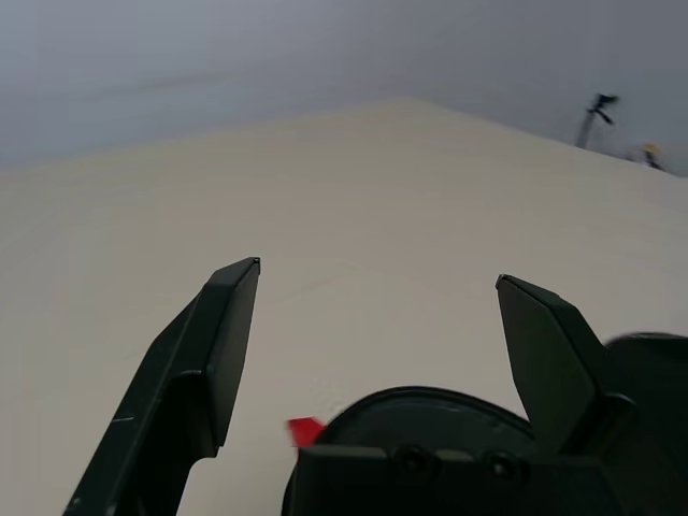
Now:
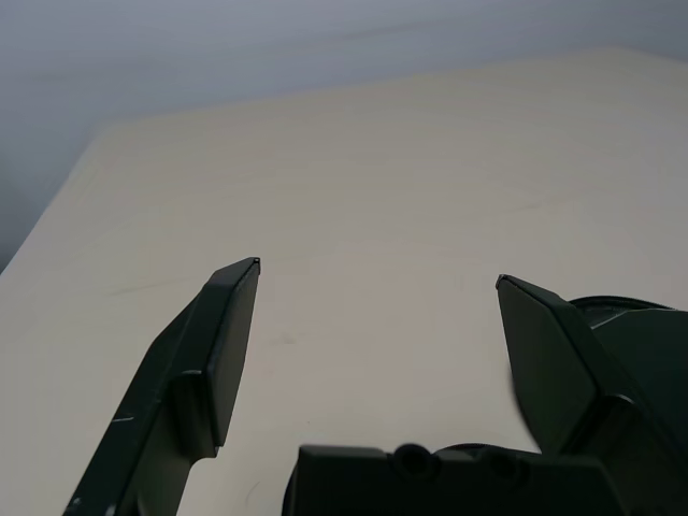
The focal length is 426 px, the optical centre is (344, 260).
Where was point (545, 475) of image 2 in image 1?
on the gripper
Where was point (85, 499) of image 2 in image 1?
on the gripper
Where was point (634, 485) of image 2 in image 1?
on the gripper
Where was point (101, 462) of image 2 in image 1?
on the gripper
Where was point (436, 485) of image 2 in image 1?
on the gripper
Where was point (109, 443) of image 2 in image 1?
on the gripper
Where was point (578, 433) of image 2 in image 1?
on the gripper
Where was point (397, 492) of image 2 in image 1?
on the gripper
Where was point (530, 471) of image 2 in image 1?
on the gripper
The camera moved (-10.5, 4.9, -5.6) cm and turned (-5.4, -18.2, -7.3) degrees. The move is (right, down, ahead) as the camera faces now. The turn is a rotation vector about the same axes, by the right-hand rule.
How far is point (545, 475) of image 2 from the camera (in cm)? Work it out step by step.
Same point in image 1: it moves with the camera, so can't triangulate
Depth by eye ≈ 5.8 cm
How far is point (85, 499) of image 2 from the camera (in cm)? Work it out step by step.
Same point in image 1: it moves with the camera, so can't triangulate
Depth by eye ≈ 5.6 cm
